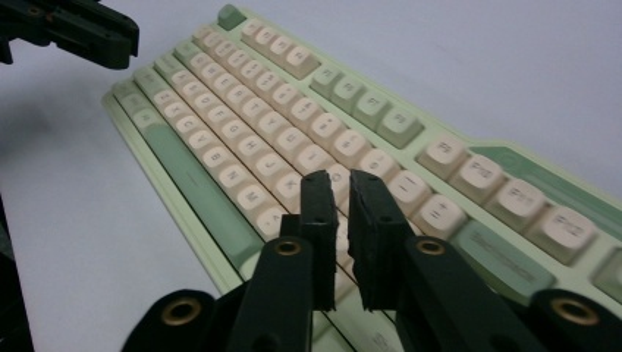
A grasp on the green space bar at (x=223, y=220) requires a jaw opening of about 1.8 centimeters.
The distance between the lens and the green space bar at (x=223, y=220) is 16.2 centimeters.
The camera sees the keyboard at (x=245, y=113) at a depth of 20.0 centimeters.
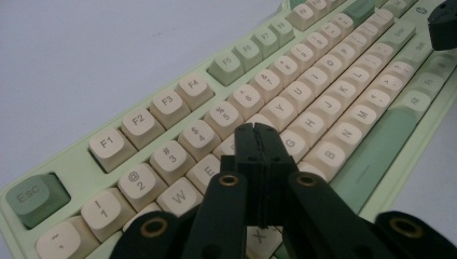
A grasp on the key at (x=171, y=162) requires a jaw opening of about 1.7 centimeters.
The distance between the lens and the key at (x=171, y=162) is 11.7 centimeters.
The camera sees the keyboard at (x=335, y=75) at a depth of 16.1 centimeters.
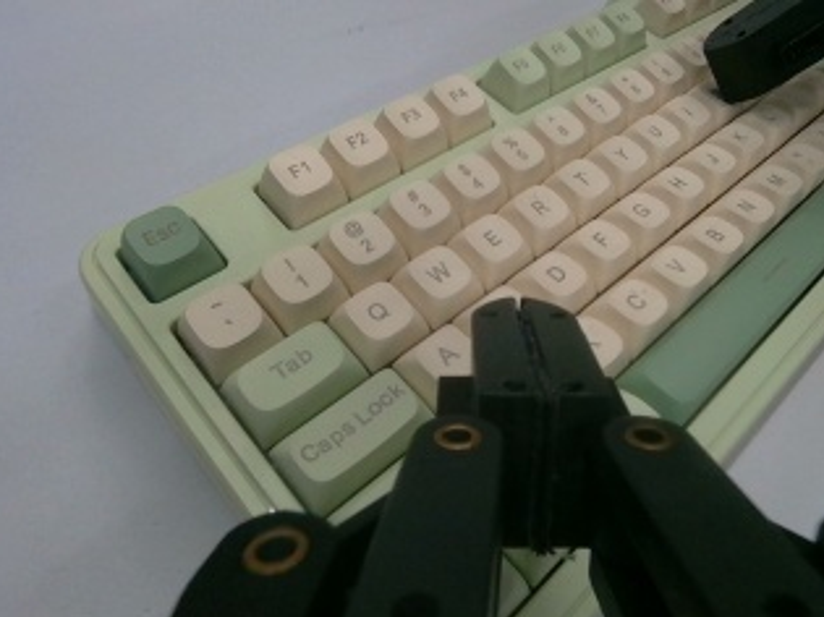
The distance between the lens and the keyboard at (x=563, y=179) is 16.7 centimeters.
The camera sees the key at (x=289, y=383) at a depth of 12.1 centimeters.
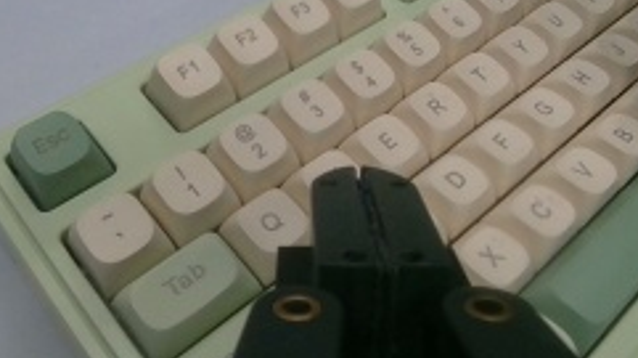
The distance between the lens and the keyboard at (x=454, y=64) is 16.4 centimeters.
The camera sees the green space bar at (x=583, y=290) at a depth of 12.8 centimeters.
